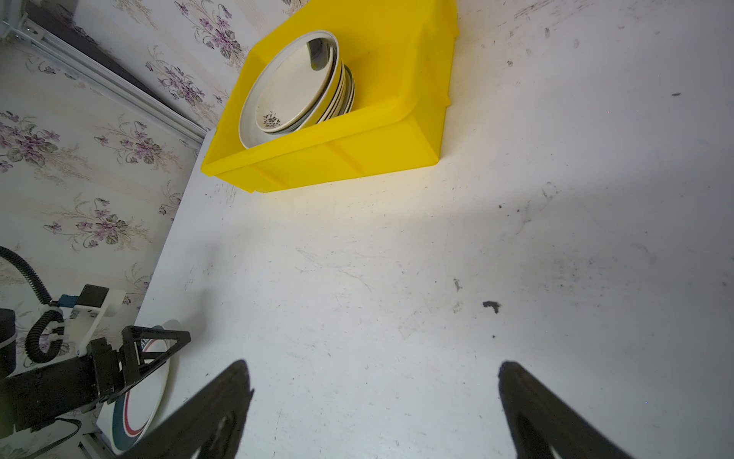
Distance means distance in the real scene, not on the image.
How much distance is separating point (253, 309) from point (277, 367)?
9.6 centimetres

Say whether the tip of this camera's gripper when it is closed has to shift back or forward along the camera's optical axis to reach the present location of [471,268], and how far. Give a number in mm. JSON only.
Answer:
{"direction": "forward", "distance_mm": 123}

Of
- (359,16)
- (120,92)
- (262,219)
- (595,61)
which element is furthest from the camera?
(120,92)

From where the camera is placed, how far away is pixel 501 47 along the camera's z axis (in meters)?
0.28

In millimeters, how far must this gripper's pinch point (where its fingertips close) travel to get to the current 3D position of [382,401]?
156

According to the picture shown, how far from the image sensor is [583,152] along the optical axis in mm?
200

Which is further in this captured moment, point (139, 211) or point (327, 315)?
point (139, 211)

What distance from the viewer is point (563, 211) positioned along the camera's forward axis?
0.19 meters

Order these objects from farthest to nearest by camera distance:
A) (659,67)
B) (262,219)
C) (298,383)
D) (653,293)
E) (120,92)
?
(120,92) > (262,219) > (298,383) > (659,67) > (653,293)

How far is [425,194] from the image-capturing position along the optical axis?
0.874ft

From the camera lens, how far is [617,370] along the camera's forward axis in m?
0.15

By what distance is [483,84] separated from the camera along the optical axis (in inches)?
10.75

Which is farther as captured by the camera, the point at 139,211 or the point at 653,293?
the point at 139,211

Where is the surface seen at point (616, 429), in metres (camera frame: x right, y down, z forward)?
(0.137, 0.106, 0.144)

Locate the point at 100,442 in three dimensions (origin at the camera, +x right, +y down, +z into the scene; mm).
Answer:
(-549, 405, 519)

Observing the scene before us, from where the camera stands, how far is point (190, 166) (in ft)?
2.60

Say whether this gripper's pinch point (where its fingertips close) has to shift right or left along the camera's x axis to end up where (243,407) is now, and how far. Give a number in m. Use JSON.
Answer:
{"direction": "left", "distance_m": 0.044}

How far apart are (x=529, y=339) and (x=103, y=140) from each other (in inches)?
37.19

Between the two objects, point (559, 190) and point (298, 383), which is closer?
point (559, 190)

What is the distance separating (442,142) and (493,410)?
22.7cm

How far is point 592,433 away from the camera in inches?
2.46

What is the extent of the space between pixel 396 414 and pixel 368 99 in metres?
0.35

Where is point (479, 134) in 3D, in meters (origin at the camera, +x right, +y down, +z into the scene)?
(0.107, -0.087, 0.256)

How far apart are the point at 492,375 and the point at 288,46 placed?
486 mm

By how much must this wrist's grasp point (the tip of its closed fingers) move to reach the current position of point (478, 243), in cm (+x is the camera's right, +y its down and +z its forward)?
(9.2, -3.8, 12.6)

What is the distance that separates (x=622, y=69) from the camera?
0.670 feet

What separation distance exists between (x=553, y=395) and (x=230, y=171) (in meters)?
0.40
